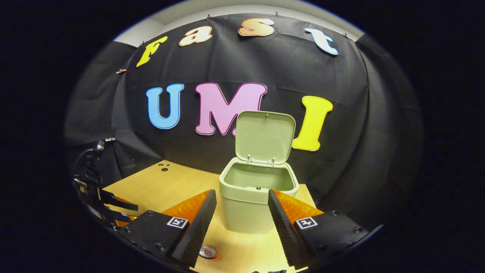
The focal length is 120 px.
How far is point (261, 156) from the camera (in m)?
0.43
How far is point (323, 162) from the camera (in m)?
0.56
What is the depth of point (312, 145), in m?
0.54
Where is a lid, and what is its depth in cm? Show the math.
Pixel: (265, 128)
Edge pixels: (236, 134), (292, 140)
Apparent size = √((292 − 236)² + (140 − 134)²) = 56 px
Physical size ≈ 19.2 cm
Distance = focal length × physical size ÷ apparent size = 120 × 19.2 ÷ 56 = 41.1 cm
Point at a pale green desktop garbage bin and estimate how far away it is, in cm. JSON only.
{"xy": [258, 171], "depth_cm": 44.3}
